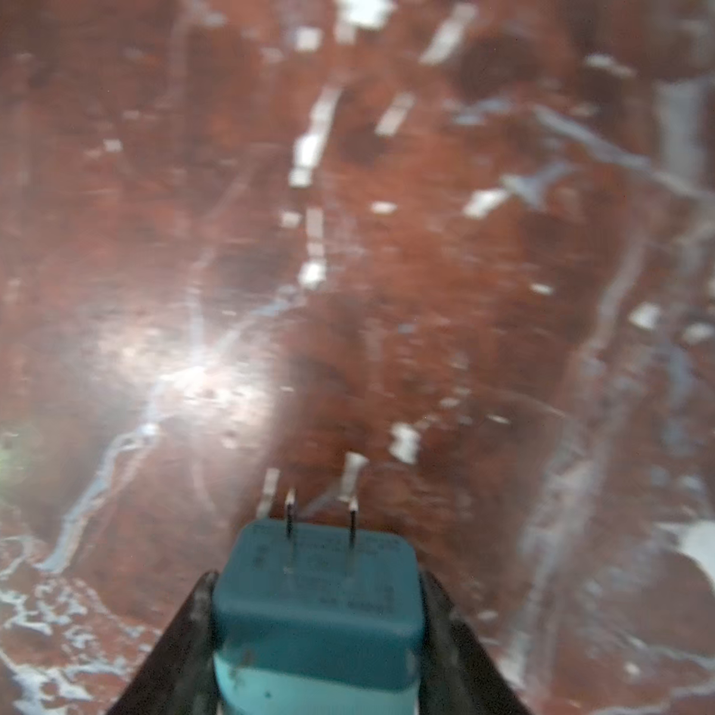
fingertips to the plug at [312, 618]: 2.2 cm
